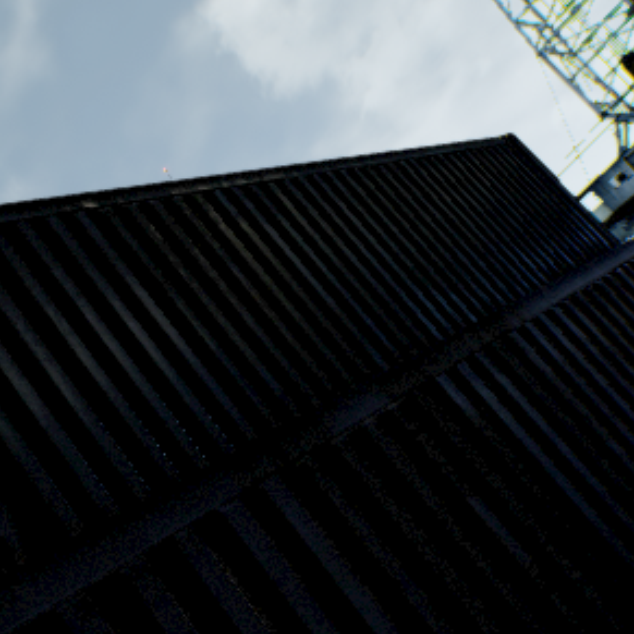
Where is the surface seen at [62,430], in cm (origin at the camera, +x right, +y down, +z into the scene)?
(-171, 74, 440)

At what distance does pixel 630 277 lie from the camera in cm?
797

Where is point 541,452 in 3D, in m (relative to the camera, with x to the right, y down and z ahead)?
(1.40, 0.91, 4.77)

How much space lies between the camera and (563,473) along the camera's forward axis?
479cm

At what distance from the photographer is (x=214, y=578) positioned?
2664mm

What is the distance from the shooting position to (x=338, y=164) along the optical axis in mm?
9416

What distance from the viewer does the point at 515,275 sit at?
10299mm

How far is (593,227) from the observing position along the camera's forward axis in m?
13.4

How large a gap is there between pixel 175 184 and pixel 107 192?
87 cm

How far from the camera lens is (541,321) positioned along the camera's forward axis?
6056 millimetres

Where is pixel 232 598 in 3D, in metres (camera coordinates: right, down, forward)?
(-0.34, 1.13, 2.65)

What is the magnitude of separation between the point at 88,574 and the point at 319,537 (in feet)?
3.86

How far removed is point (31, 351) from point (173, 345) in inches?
48.0

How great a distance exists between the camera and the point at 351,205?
895 cm

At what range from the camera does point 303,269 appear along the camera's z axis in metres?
7.43
